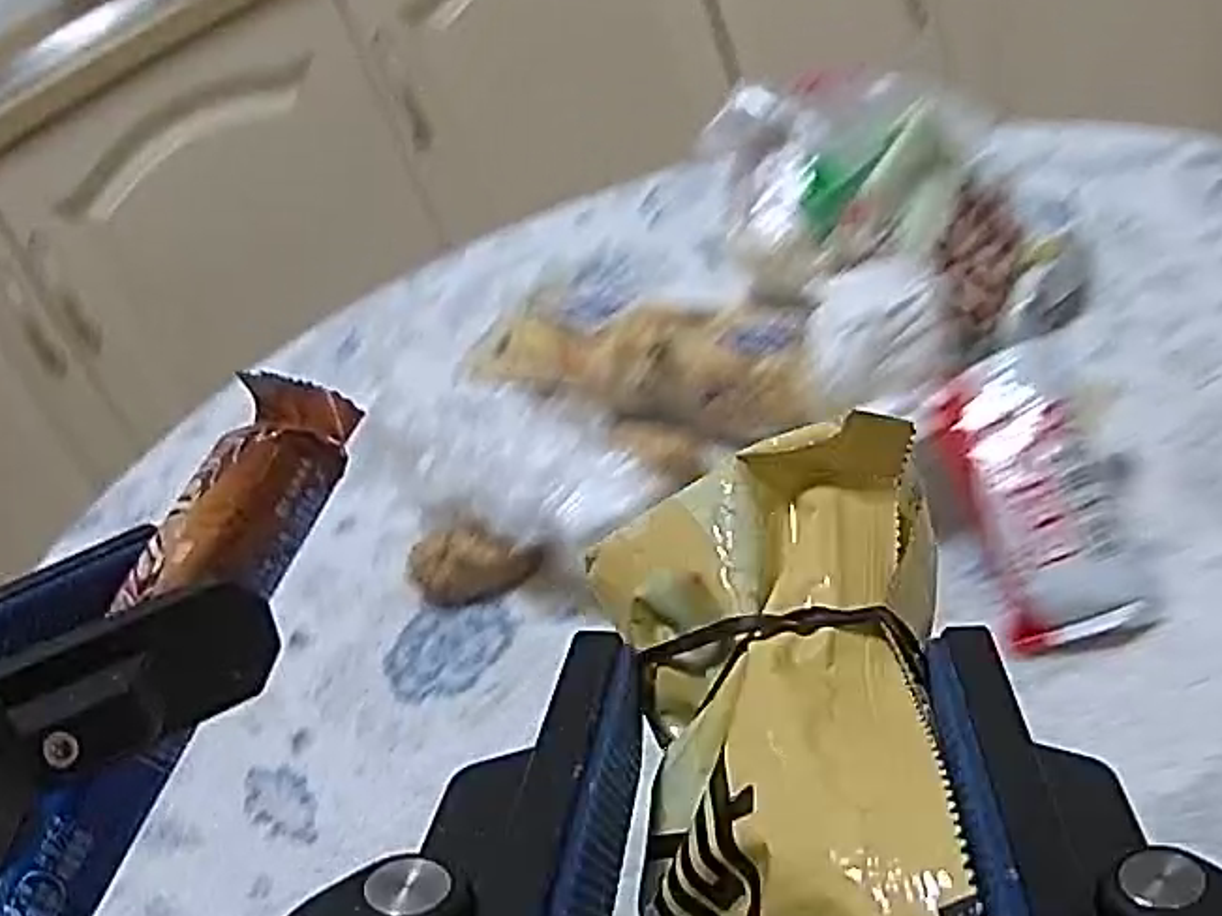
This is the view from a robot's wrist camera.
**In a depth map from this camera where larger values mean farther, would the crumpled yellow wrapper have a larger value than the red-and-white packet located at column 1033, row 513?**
no

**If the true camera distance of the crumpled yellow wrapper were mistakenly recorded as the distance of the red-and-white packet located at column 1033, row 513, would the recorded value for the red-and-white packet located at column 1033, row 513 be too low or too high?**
too low

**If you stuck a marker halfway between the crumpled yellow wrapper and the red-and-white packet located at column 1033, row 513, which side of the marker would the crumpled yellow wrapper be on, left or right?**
left

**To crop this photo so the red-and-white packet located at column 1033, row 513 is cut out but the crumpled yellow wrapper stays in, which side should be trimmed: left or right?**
right

